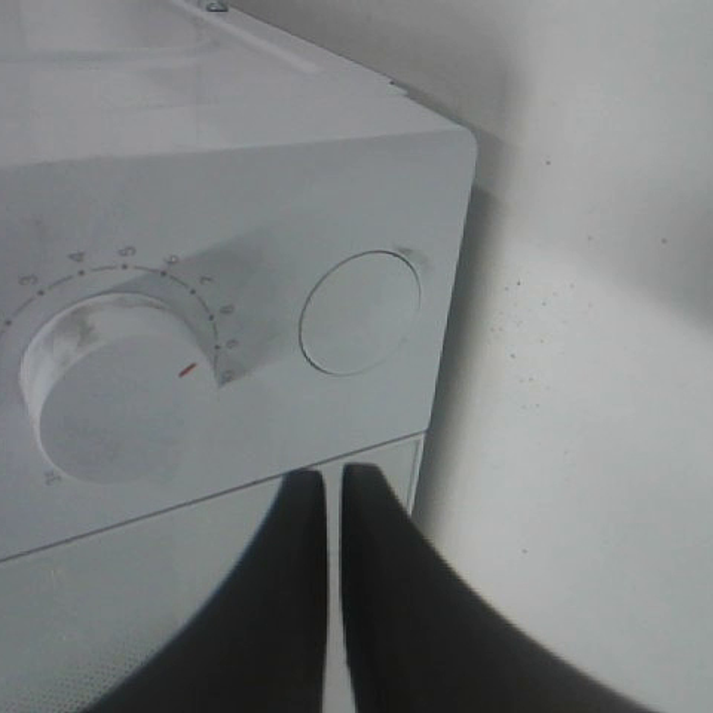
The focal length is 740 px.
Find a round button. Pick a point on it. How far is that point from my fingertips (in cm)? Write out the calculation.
Where the fingertips would meet: pixel (316, 522), depth ~ 12.0 cm
Round button: pixel (360, 312), depth ~ 18.5 cm
Ahead = object depth - fingertip depth = 18.5 - 12.0 = 6.5 cm
Right of the fingertips ~ 1.1 cm
Down from the fingertips ~ -3.5 cm
Total distance = sqrt(ahead**2 + right**2 + down**2) = sqrt(6.5**2 + 1.1**2 + (-3.5)**2) = 7.5 cm
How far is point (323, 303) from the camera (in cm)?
17.9
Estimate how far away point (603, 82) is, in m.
0.166
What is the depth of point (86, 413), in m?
0.147
